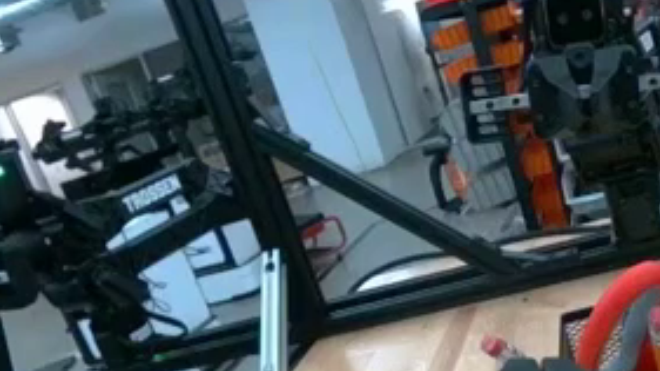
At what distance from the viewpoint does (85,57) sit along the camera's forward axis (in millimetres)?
5491

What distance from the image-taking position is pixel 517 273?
728mm

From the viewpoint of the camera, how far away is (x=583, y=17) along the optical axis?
0.554 m

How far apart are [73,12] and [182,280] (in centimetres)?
238.3

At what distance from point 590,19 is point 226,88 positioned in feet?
1.240

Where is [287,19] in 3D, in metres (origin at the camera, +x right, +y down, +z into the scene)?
(-0.260, -1.121, 5.494)

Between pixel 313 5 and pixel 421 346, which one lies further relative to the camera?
pixel 313 5

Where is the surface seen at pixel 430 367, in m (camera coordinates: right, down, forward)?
(0.085, 0.153, 0.629)

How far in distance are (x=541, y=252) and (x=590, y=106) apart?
307 mm

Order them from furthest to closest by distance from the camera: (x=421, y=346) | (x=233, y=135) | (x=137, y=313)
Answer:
(x=137, y=313)
(x=233, y=135)
(x=421, y=346)

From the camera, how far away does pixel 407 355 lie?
0.673 meters

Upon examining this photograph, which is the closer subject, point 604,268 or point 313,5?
point 604,268

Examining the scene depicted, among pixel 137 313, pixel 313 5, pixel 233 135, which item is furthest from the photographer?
pixel 313 5

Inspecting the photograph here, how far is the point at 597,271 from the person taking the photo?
2.282 feet

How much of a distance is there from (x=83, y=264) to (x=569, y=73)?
596 mm

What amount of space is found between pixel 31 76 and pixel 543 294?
5.337 metres

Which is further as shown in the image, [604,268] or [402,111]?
[402,111]

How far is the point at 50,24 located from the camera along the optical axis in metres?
5.488

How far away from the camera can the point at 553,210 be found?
268.4 centimetres

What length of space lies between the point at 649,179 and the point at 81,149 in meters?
3.109

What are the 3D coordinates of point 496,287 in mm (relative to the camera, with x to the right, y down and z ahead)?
(165, 100, 734)

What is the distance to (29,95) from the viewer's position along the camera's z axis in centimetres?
552.9

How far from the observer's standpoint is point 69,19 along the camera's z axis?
5475mm
